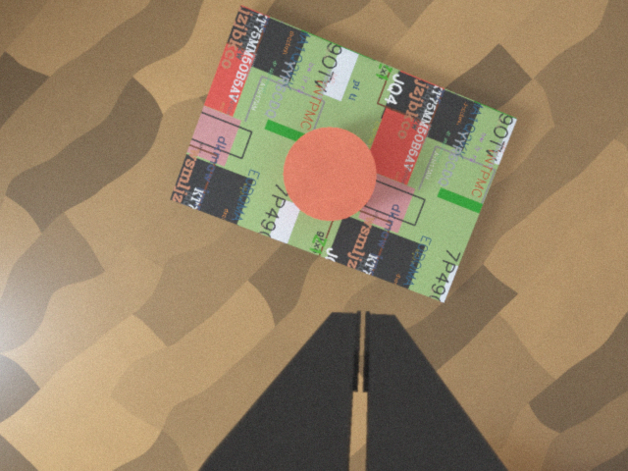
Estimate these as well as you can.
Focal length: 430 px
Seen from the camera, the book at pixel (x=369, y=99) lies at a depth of 30 centimeters.
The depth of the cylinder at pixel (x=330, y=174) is 27 centimeters.
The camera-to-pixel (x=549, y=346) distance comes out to 32 centimeters.
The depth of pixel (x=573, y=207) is 31 centimeters.
